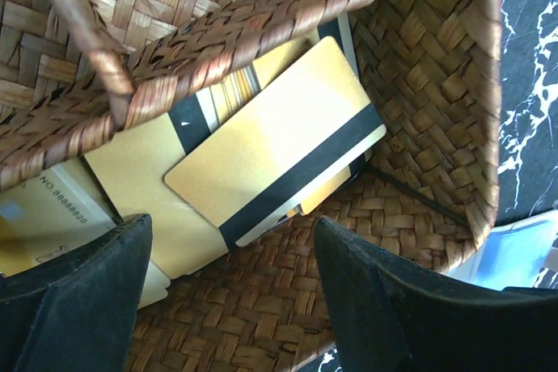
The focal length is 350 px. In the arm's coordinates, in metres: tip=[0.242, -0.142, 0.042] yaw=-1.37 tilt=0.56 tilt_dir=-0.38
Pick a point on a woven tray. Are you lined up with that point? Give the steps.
Woven tray: at (425, 81)
Spot straight below the gripper: (224, 213)
Gap right in the image ≈ 0.066 m
Gap up in the image ≈ 0.060 m
Image right, in the arm's axes = (cos(yaw), sin(yaw)) = (cos(-1.37), sin(-1.37)) = (0.199, -0.980)
Image up, in the arm's axes = (-sin(yaw), cos(yaw)) = (0.980, 0.199)
Move = gap right × image right + gap up × image up = 0.066 × (0.199, -0.980) + 0.060 × (0.980, 0.199) = (0.072, -0.053) m
Goal = tip + move = (0.242, -0.142) + (0.072, -0.053) = (0.314, -0.195) m
Distance to move = √(0.072² + (-0.053)²) = 0.089 m
Lined up (within 0.02 m)? 0.089 ≥ 0.02, so no
